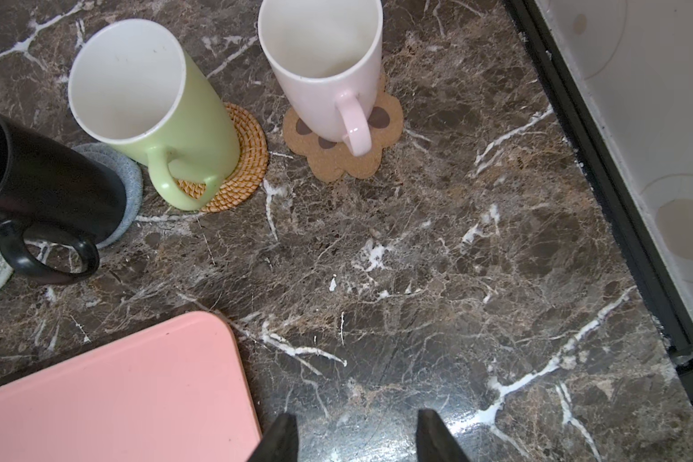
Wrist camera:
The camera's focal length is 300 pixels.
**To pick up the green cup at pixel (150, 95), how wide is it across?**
Close to 7.3 cm.

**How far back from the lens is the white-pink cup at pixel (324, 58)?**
25.6 cm.

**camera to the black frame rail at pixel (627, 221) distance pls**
The depth is 29.2 cm.

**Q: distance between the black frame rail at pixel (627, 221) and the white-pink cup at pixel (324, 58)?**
About 31.7 cm, straight-line.

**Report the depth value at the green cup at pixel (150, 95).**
Looks like 24.7 cm.

